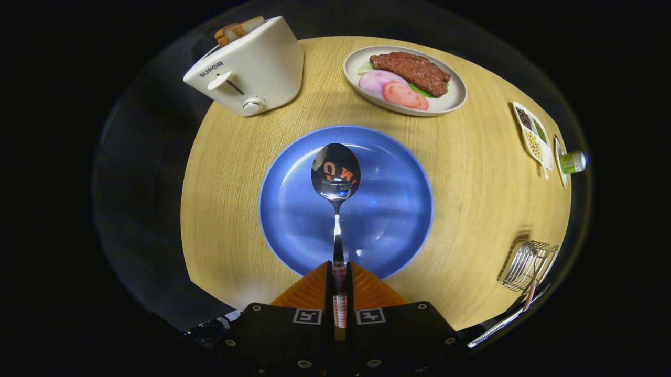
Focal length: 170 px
> Checking: how far is the pale wooden table at column 472, row 173 from my camera right now?
I'd estimate 0.187 m.
> Give the depth of the round blue plate at column 388, row 220 relative to the camera.
0.194 m or so.
> How far apart, point to point, are the round blue plate at column 388, row 220 and the pale wooden table at column 472, row 173?
Somewhere around 0.146 m.
> What is the direct line distance between the surface at column 275, row 254 and the surface at column 271, row 108?
Roughly 0.238 m in a straight line.
> Of the surface at column 396, row 76 and the surface at column 360, row 288, which sits deeper in the scene?
Farther: the surface at column 396, row 76
> Find the distance between the surface at column 387, row 227 and the camera.
I'd estimate 0.194 m.
